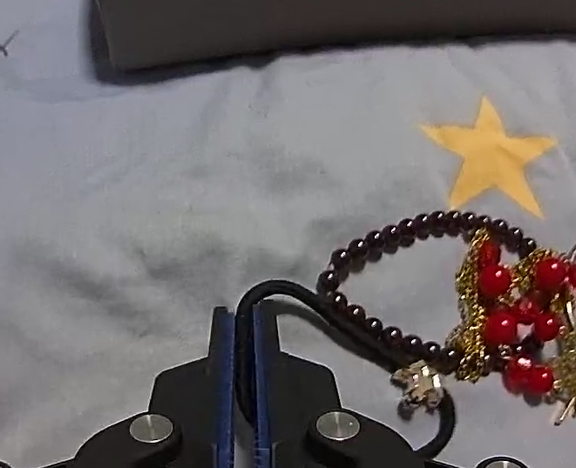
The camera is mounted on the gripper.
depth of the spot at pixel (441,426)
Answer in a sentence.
From the look of it, the spot at pixel (441,426) is 4.9 inches from the camera.
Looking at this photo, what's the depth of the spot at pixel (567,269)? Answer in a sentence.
The spot at pixel (567,269) has a depth from the camera of 5.5 inches.
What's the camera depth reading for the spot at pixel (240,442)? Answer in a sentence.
The z-distance from the camera to the spot at pixel (240,442) is 4.5 inches.
